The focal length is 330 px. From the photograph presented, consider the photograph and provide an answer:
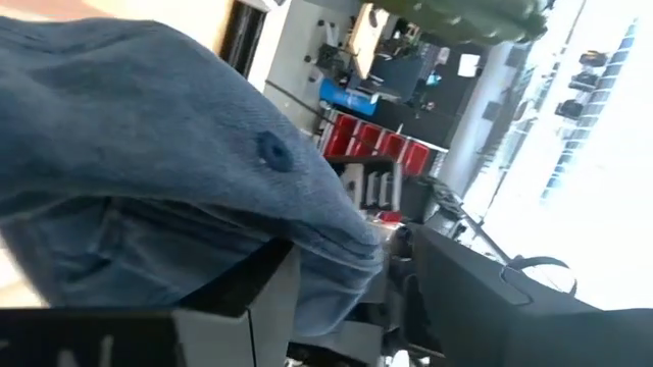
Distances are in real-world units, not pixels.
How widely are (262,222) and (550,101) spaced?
181.85 inches

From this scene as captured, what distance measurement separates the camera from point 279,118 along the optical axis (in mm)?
97

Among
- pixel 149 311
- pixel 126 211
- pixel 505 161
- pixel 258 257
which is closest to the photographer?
pixel 149 311

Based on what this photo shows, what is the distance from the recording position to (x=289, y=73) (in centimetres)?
305.1

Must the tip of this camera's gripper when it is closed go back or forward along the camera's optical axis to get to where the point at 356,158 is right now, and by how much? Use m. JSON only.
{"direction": "forward", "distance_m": 0.112}

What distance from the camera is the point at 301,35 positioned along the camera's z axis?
2.98 meters

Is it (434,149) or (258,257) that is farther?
(434,149)

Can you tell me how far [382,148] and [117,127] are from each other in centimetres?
417.5

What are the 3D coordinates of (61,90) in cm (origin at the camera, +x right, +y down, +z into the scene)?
(-7.1, -2.6, 8.7)

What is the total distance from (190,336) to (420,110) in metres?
4.34

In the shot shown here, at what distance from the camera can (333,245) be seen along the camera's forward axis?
102 mm

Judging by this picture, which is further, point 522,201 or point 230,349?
point 522,201

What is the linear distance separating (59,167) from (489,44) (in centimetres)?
29.3

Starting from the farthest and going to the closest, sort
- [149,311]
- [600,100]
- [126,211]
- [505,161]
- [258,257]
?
[505,161] → [600,100] → [126,211] → [258,257] → [149,311]

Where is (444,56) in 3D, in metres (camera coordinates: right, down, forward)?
(1.401, -1.585, 4.002)

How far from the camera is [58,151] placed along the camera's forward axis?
82 mm

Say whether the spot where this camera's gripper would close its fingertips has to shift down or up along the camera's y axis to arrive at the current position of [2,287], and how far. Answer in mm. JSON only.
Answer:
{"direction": "down", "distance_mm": 78}

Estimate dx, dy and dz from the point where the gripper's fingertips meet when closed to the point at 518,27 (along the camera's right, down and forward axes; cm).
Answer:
(13.3, -14.0, 13.8)

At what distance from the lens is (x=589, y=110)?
345.8 centimetres

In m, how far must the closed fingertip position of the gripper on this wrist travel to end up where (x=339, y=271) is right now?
0.01

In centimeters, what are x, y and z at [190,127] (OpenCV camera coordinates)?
(-3.7, -1.6, 8.9)

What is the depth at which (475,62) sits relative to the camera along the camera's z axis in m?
3.98

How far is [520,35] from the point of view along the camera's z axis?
0.822ft

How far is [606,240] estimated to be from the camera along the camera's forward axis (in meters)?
2.76

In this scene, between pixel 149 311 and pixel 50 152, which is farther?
pixel 50 152

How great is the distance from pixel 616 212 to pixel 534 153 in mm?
1193

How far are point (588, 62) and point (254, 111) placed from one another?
472.5 centimetres
